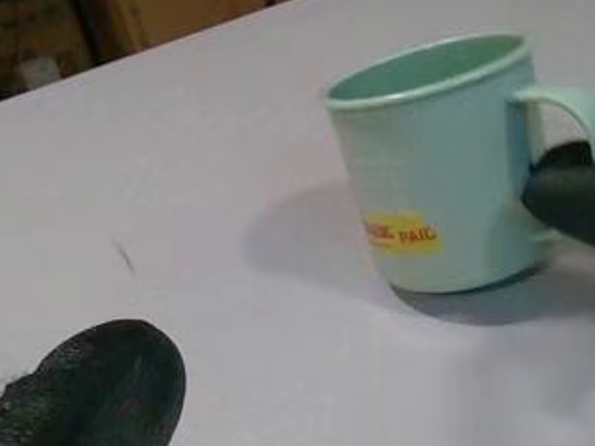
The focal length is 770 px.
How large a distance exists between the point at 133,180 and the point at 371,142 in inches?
8.15

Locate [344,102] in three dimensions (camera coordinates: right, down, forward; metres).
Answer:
(0.017, -0.042, 0.283)

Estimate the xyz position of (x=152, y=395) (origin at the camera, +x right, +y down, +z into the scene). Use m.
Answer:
(-0.017, 0.021, 0.092)

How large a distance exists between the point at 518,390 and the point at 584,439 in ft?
0.099

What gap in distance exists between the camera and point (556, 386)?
260 mm

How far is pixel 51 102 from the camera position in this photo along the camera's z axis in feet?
1.886

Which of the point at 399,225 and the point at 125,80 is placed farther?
the point at 125,80

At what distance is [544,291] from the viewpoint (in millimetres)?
297

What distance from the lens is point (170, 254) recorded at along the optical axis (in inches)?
14.97

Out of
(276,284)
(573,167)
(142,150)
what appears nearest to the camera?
(573,167)

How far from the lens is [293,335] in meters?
0.312

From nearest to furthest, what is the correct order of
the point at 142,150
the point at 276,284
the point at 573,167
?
the point at 573,167, the point at 276,284, the point at 142,150

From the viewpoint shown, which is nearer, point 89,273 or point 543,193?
point 543,193

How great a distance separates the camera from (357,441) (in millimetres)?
260

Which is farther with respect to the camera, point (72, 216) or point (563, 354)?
point (72, 216)

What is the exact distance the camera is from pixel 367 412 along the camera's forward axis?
10.62 inches

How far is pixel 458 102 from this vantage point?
0.863ft

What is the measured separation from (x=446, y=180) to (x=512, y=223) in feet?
0.103

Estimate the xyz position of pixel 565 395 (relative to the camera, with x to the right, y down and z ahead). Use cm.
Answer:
(9.2, 5.9, 25.6)

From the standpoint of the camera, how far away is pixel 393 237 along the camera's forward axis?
0.295 m

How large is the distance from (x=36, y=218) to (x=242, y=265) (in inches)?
5.57

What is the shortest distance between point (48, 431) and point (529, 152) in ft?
0.774
